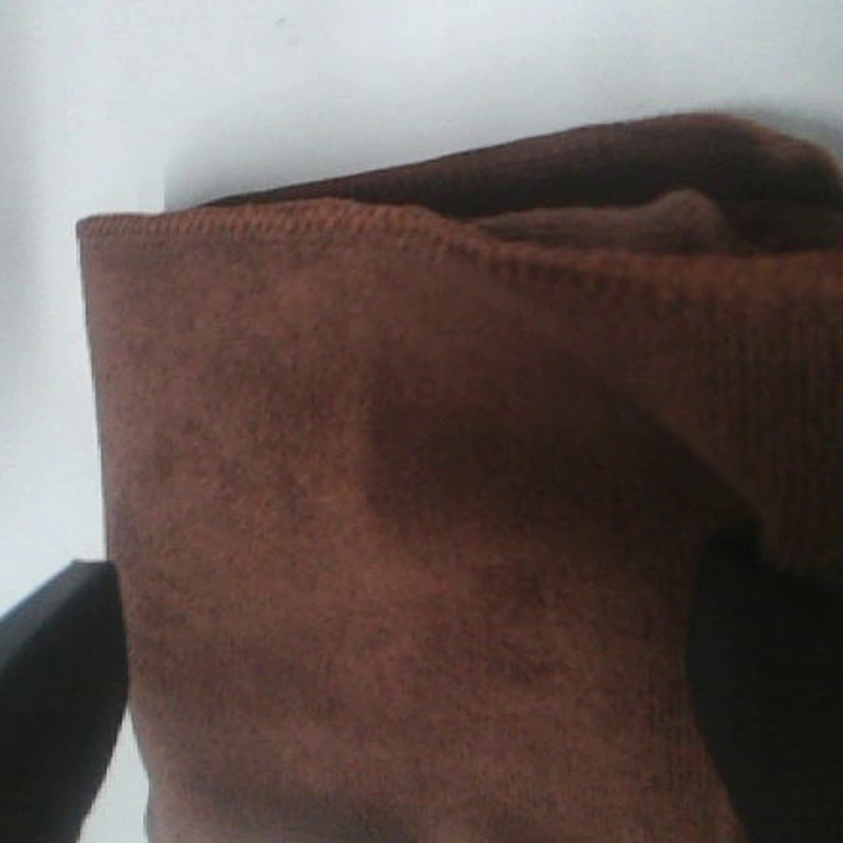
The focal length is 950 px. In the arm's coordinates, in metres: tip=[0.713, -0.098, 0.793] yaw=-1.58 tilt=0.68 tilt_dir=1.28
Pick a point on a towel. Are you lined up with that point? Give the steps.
Towel: pixel (456, 519)
Going straight down, the gripper lands at: (488, 569)
Error right in the picture ≈ -0.006 m
Error up in the picture ≈ 0.006 m
Picture right, in the arm's axes = (cos(yaw), sin(yaw)) = (cos(-1.58), sin(-1.58)) = (-0.009, -1.000)
Picture up, in the arm's axes = (-sin(yaw), cos(yaw)) = (1.000, -0.009)
Move = error right × picture right + error up × picture up = -0.006 × (-0.009, -1.000) + 0.006 × (1.000, -0.009) = (0.006, 0.006) m
New position = tip + move = (0.713, -0.098) + (0.006, 0.006) = (0.719, -0.092) m
Distance to move = √(0.006² + 0.006²) = 0.008 m
Lined up (within 0.02 m)? 0.008 < 0.02, so yes
